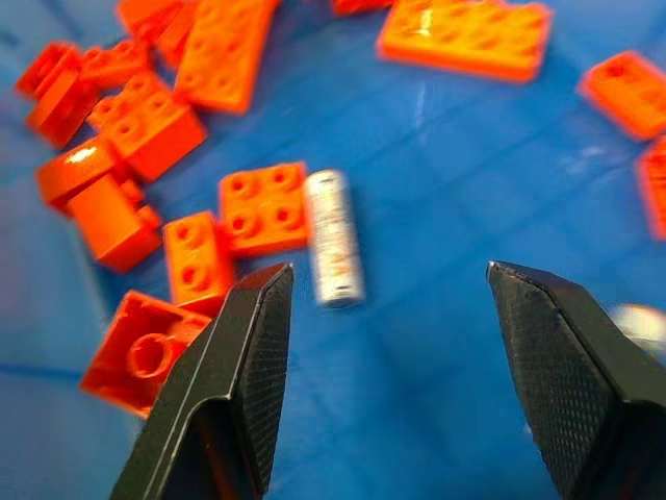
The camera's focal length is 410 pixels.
So how far away from us is the point at (235, 206) in this picture?
A: 15.4 cm
B: 22.1 cm
C: 31.7 cm
D: 10.7 cm
A
Does the orange block located at (262, 206) sit beyond the 8 cm mark from the camera?
A: Yes
B: No
A
Report the depth value at the point at (351, 419).
A: 26.0 cm
B: 8.5 cm
C: 17.9 cm
D: 12.3 cm
D
Could you work out the distance between the point at (184, 65) and the orange block located at (262, 206)?
A: 4.5 cm
B: 8.1 cm
B
how about the point at (197, 297), is it farther than 8 cm from the camera
A: No
B: Yes
B
Could you estimate how far the point at (610, 471) is from the camera?
A: 3.0 cm
B: 4.3 cm
C: 6.1 cm
C
How big is the depth gap between the point at (282, 20) and the point at (545, 284)?
A: 6.4 cm
B: 24.1 cm
C: 12.4 cm
D: 3.3 cm
C
the camera and the point at (184, 65) less than 10 cm apart?
A: Yes
B: No
B
